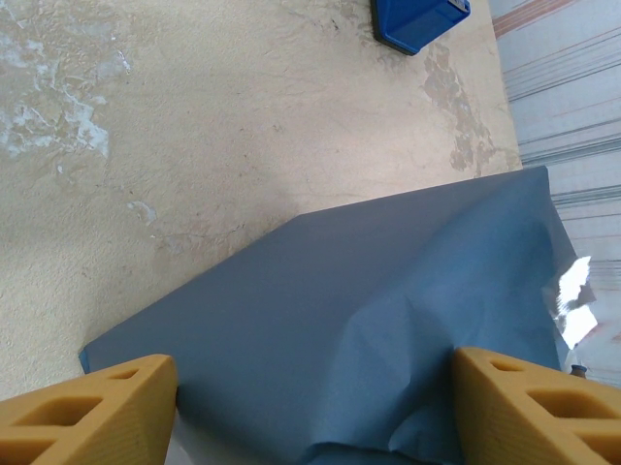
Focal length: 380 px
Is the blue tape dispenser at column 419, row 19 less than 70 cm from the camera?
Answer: Yep.
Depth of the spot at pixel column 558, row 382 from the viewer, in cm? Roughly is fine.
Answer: About 7 cm.
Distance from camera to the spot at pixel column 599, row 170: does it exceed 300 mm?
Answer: Yep.
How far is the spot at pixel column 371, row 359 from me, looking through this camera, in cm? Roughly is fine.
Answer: About 8 cm.
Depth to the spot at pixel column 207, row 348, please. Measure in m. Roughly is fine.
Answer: About 0.10 m.
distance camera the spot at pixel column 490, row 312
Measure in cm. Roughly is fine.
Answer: About 11 cm.
